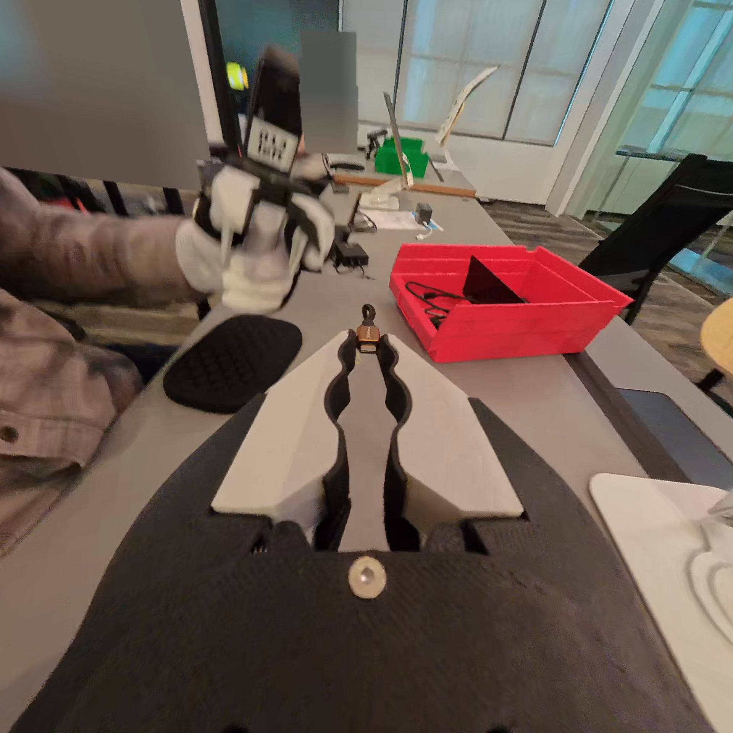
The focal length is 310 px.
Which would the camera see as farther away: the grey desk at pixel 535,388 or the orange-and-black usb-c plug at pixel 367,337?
I'd go with the grey desk.
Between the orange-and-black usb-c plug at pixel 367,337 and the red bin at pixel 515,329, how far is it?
Close to 35.3 cm.
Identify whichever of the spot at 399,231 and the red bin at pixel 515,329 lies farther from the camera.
The spot at 399,231 is farther.
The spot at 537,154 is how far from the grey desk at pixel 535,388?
My estimate is 528.3 cm.
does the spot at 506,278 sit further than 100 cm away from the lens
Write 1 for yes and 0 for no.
0
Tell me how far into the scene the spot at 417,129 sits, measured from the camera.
421.3 cm, roughly.
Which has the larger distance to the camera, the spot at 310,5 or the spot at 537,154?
The spot at 537,154 is the more distant one.
